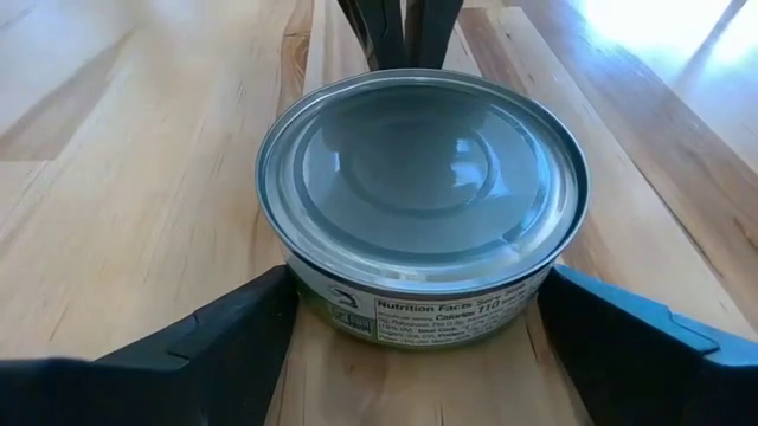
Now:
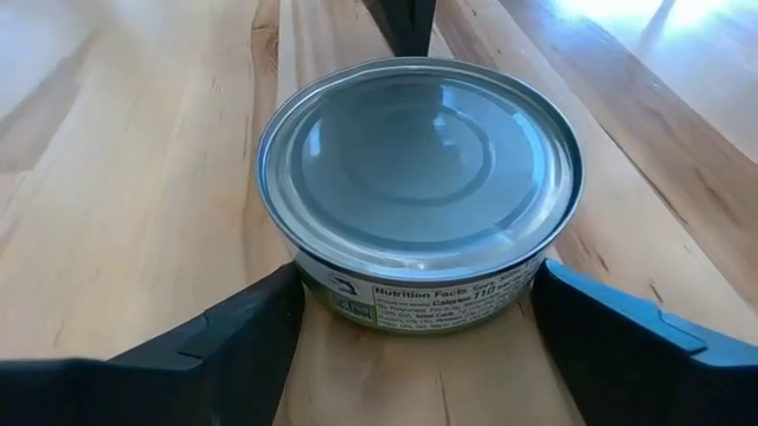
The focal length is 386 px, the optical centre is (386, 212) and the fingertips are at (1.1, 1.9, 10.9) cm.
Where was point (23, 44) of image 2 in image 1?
[58, 41]
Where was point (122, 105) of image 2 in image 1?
[148, 102]
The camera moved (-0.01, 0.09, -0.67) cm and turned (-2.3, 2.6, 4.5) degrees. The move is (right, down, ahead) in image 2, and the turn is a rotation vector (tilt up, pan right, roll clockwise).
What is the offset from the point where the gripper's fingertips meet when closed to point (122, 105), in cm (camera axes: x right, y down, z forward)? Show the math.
In image 1: (148, 102)
Lens distortion: small
Without the rotation = (148, 102) rotated by (2.3, -2.6, -4.5) degrees = (111, 102)
Parallax in x = 111 - 122 = -11 px
Pixels from centre = 111 - 386 = -275 px
Depth = (focal length * move right - pixels from centre * move ahead) / parallax = (386 * (-0.01) - (-275) * (-0.67)) / (-11) = (-3.86 - 184.25) / (-11) = -188.11 / (-11) = 17.1 cm
Right of the camera ~ -11.9 cm
Down from the camera ~ -4.8 cm
From the fingertips = (right, down, depth) - fingertips = (-11.9, -4.8, 17.1) - (1.1, 1.9, 10.9) = (-13.0, -6.7, 6.2) cm
Between the fingers? no
